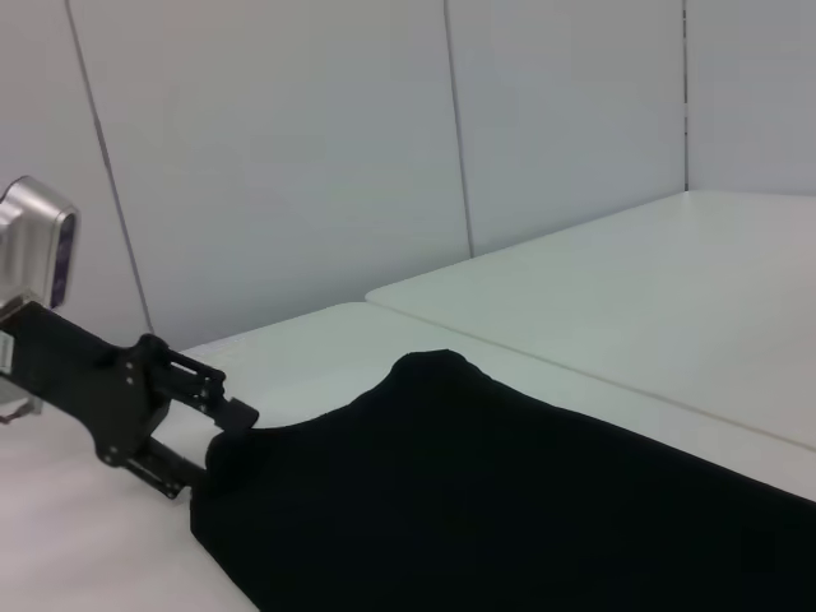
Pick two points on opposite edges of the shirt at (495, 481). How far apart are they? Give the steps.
Real span ~ 32.3 cm
Endpoints: (203, 481), (757, 481)
Apparent span = 757 - 203 = 554 px
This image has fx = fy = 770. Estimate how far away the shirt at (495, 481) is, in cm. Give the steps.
Depth = focal length * real span / apparent span = 770 * 32.3 / 554 = 44.9 cm
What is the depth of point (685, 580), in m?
0.35
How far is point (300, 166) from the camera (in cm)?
85.1
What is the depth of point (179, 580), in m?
0.40
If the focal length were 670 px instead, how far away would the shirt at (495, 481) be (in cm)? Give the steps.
Depth = focal length * real span / apparent span = 670 * 32.3 / 554 = 39.1 cm
